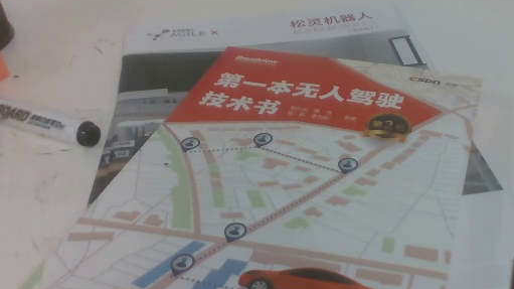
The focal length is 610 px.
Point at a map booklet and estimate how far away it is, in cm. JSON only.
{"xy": [255, 273], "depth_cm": 27.8}
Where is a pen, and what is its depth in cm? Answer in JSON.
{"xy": [25, 117], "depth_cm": 39.0}
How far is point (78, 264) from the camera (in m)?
0.287
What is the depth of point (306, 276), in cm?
27.6
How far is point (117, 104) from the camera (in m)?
0.407
